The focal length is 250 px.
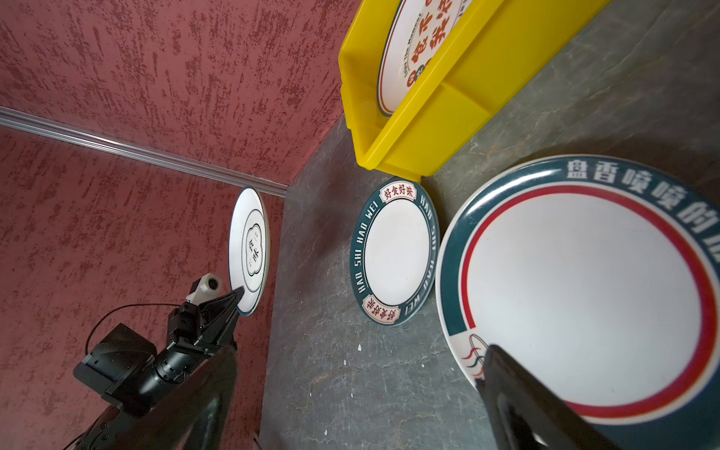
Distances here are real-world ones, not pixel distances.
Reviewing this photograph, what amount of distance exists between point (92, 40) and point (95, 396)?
72.5 cm

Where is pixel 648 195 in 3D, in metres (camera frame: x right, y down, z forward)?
(0.167, -0.012, 0.143)

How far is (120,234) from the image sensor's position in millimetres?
702

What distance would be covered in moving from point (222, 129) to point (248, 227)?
442 millimetres

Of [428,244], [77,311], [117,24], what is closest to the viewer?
[428,244]

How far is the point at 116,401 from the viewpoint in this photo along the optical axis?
13.59 inches

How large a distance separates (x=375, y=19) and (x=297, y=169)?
0.590 m

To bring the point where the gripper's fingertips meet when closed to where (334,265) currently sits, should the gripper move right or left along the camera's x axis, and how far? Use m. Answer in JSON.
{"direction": "left", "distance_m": 0.040}

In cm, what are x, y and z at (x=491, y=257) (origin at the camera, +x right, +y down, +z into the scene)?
(12.0, 3.2, 22.3)

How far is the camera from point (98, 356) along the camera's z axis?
34.4cm

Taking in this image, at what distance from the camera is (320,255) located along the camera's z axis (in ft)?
1.837

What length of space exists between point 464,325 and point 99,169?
3.255 ft

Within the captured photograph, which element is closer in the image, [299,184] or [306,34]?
[306,34]

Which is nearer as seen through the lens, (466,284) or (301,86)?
(466,284)

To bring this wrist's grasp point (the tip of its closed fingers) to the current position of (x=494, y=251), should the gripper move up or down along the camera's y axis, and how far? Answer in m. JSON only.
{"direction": "up", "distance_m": 0.023}

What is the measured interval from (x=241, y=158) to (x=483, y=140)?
0.773 metres

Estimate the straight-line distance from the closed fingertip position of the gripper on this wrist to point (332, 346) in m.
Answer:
0.386

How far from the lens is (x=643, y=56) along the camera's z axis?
16.6 cm

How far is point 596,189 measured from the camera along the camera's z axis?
0.543ft

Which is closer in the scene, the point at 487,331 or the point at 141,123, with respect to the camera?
the point at 487,331

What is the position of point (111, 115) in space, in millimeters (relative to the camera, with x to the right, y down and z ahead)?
(-634, -252, 654)

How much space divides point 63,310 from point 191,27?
0.683 m

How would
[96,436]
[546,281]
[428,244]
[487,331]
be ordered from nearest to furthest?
1. [546,281]
2. [487,331]
3. [428,244]
4. [96,436]

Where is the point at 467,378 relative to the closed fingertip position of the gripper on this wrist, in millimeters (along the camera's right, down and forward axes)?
(93, 73, 113)

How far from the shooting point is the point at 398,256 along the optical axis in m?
0.331

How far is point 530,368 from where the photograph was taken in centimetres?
18.2

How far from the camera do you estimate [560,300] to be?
17.6 centimetres
